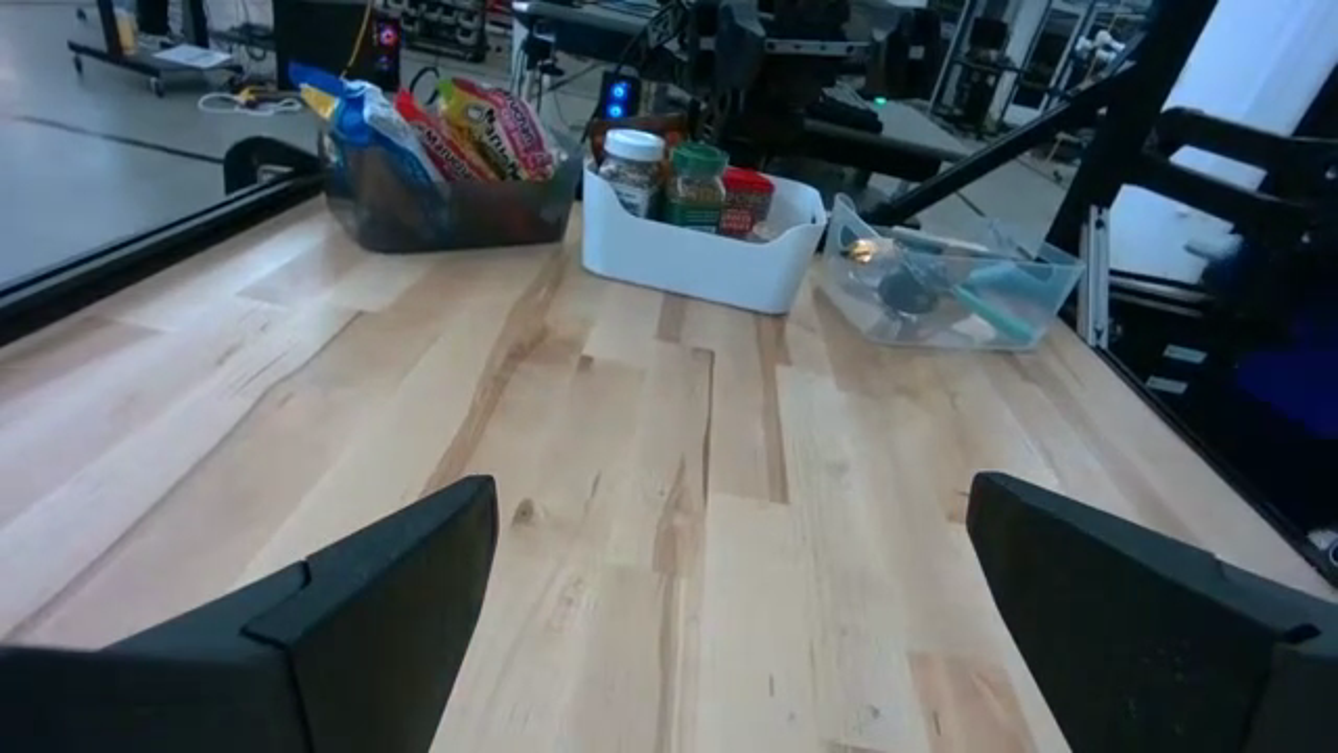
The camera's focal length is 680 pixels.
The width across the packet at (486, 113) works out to 4.8 cm.
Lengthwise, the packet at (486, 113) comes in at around 10.5 cm.
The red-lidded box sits 57.6 cm from the camera.
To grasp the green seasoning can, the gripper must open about 4.4 cm.
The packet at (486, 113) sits 53.5 cm from the camera.
